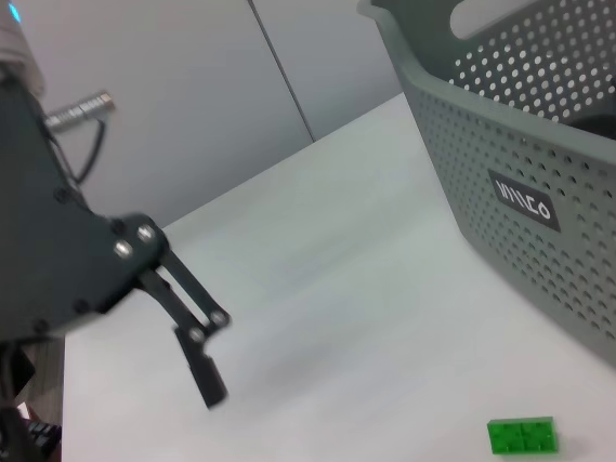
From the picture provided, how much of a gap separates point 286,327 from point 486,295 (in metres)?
0.156

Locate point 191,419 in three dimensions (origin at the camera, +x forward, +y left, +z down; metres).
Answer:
(0.472, 0.084, 0.135)

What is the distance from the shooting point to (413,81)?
38.3cm

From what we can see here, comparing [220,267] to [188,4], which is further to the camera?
[188,4]

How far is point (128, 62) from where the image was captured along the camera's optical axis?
0.753 metres

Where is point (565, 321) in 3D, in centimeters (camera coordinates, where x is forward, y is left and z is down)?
(37.7, -14.6, 5.2)

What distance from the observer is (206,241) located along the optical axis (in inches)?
27.37

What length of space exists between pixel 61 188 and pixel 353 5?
60.0 centimetres

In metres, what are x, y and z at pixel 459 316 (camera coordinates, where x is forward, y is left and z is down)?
(0.440, -0.101, 0.057)

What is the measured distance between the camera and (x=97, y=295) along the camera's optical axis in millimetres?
275

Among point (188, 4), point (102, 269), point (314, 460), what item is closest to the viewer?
point (102, 269)

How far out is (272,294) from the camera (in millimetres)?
558

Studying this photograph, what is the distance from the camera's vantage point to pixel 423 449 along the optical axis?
0.367m

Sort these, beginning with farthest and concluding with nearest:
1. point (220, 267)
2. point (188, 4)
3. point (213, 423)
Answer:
point (188, 4)
point (220, 267)
point (213, 423)

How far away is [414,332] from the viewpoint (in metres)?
0.446

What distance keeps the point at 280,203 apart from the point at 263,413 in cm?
29.0

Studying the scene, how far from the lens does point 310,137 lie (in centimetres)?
84.1

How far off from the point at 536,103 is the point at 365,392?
0.892 ft

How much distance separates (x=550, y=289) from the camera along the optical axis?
369mm

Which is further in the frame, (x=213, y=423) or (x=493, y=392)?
(x=213, y=423)

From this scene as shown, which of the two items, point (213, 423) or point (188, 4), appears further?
point (188, 4)

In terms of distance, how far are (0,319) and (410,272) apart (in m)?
0.308

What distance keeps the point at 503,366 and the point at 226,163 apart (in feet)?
1.694
